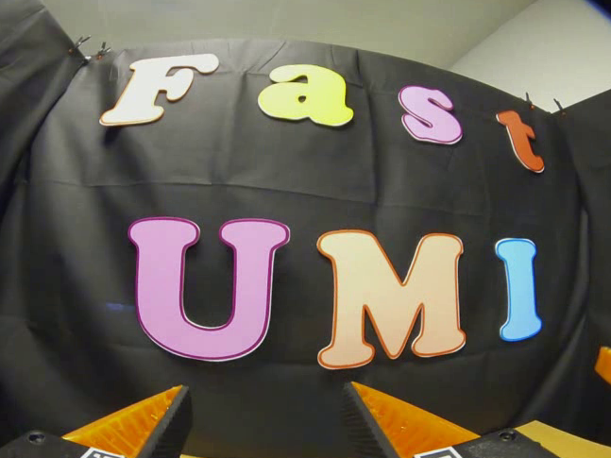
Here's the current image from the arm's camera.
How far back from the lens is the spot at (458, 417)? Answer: 19.0 inches
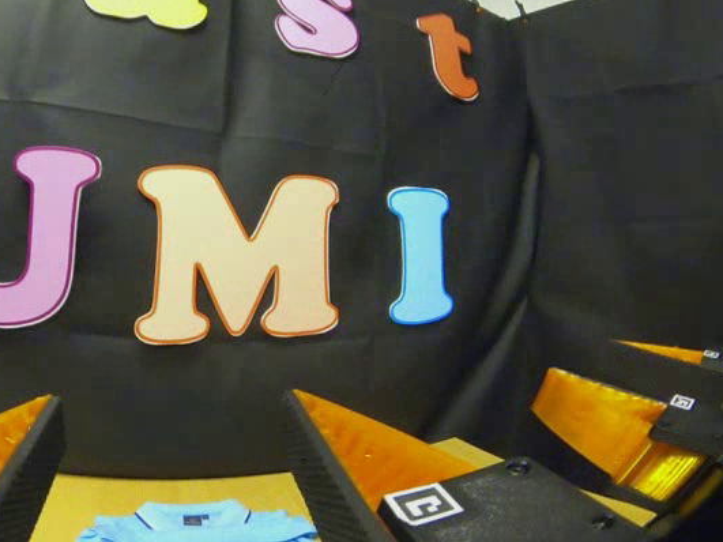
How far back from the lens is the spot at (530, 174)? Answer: 36.0 inches
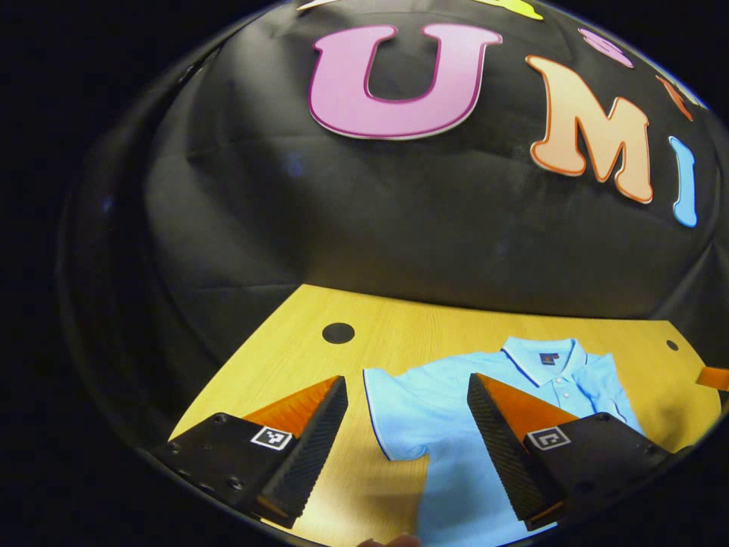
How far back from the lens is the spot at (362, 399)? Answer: 9.8 inches
